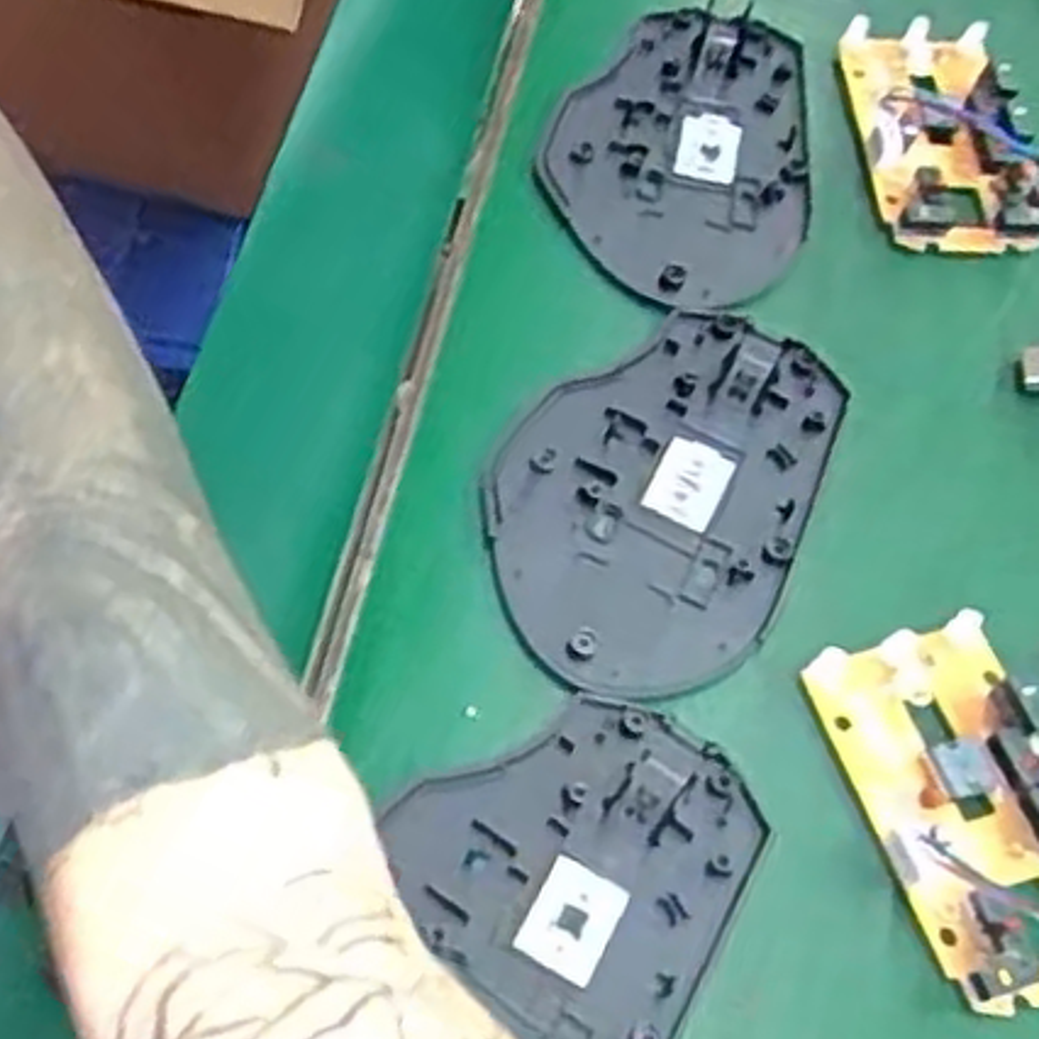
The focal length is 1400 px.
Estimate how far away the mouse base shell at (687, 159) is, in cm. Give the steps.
Endpoints: (685, 8), (685, 312)
Real size ≈ 8.6 cm
Apparent size = 312 − 8 = 304 px
Distance from the camera = focal length × real size / apparent size = 1400 × 8.6 / 304 = 39.6 cm
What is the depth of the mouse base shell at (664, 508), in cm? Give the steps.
Endpoints: (671, 316), (669, 699)
Real size ≈ 9.2 cm
Apparent size = √((671 − 669)² + (699 − 316)²) = 383 px
Distance from the camera = focal length × real size / apparent size = 1400 × 9.2 / 383 = 33.6 cm
